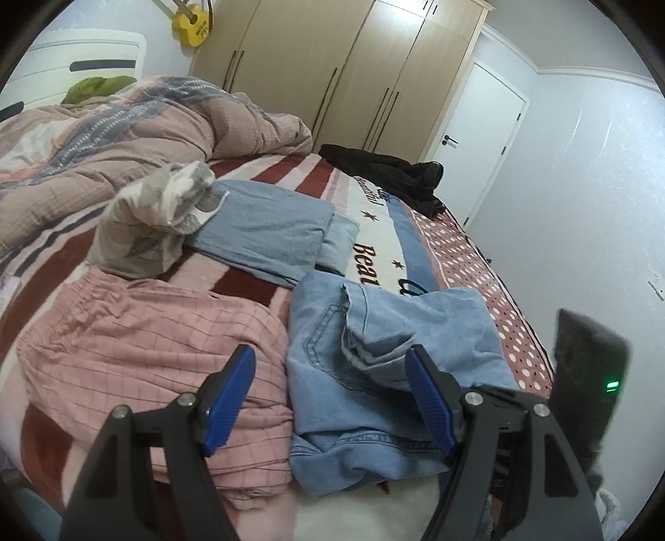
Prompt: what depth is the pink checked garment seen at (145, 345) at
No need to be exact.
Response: It's 16 cm away.

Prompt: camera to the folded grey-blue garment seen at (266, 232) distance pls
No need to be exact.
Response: It's about 37 cm away.

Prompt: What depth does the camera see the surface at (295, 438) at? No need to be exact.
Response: 16 cm from the camera.

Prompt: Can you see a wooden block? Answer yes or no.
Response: No

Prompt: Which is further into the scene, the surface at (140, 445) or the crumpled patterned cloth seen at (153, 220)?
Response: The crumpled patterned cloth seen at (153, 220) sits farther back.

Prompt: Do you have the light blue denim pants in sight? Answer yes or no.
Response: Yes

